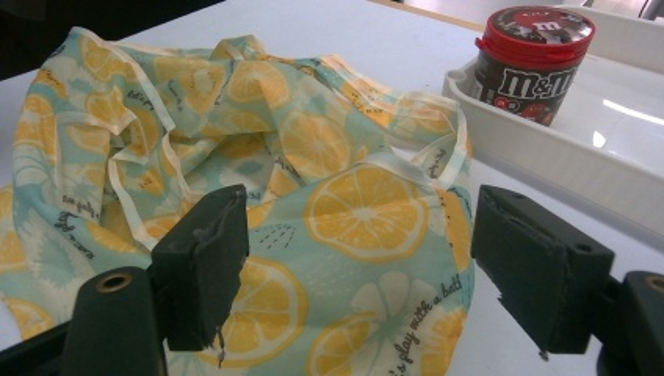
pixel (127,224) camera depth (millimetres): 197
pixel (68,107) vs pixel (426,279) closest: pixel (426,279)
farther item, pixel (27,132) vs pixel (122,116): pixel (122,116)
